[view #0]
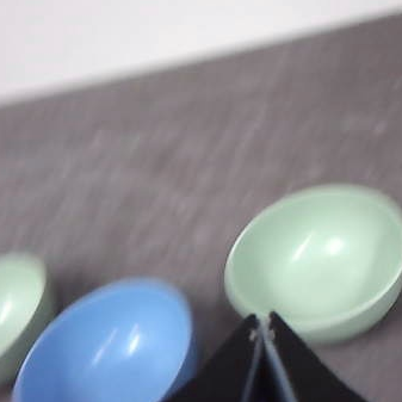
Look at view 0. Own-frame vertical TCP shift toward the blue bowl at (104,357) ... down
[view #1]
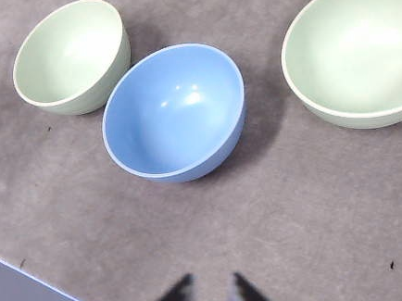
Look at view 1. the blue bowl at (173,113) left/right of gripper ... left
